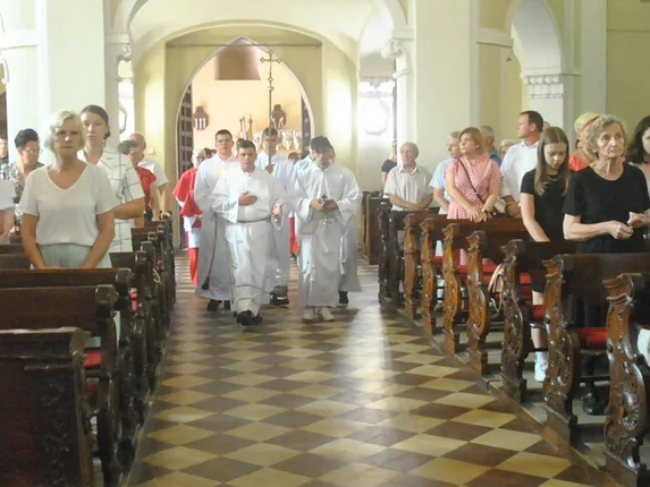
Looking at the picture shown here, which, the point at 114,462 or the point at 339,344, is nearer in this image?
the point at 114,462

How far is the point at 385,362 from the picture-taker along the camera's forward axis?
690cm

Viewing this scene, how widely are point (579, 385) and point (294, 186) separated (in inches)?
260

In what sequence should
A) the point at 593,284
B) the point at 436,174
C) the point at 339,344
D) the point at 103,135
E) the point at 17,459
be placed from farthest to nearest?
1. the point at 436,174
2. the point at 339,344
3. the point at 103,135
4. the point at 593,284
5. the point at 17,459

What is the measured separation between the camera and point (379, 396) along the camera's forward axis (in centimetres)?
590

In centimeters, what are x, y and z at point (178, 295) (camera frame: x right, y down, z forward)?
(-164, 58, 1089)

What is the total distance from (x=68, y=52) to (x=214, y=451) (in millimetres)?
6797

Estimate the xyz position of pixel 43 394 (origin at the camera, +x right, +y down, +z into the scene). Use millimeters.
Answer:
(-847, 456, 2918)

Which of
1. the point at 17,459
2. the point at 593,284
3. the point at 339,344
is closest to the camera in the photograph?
the point at 17,459

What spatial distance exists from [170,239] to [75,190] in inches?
180

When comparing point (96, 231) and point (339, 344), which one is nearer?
point (96, 231)

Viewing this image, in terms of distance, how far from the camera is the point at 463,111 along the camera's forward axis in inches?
432

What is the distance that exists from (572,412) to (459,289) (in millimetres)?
2153

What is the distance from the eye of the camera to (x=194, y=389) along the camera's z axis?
6.25 m

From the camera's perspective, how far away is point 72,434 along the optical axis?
116 inches

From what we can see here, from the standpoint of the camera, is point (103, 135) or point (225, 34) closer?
point (103, 135)

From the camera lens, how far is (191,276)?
11.6 metres

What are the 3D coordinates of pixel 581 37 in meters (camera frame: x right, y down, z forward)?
(3.69, -2.96, 14.24)

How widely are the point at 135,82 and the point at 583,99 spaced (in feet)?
25.9

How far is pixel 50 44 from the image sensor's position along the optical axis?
10523 mm

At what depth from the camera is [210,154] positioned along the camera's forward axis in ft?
45.6

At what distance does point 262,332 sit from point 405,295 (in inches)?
54.6

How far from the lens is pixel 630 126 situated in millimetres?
15375
